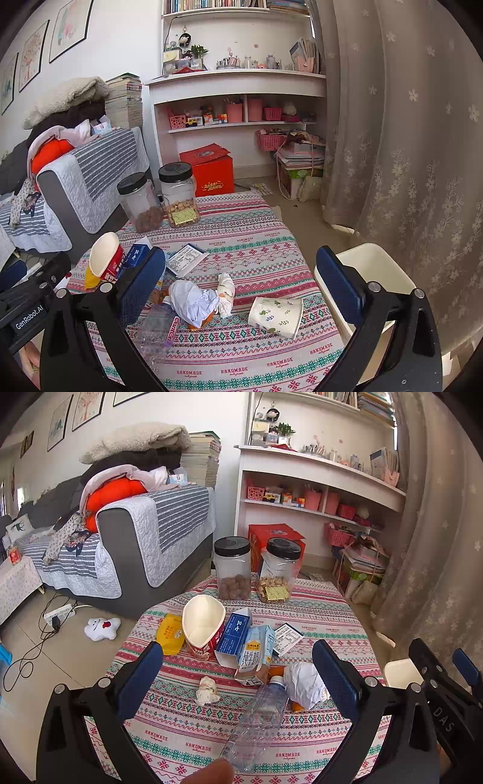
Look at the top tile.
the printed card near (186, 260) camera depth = 38.4 centimetres.
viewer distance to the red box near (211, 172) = 97.2 centimetres.
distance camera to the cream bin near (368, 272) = 40.1 centimetres.
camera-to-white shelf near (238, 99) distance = 104.9 centimetres.
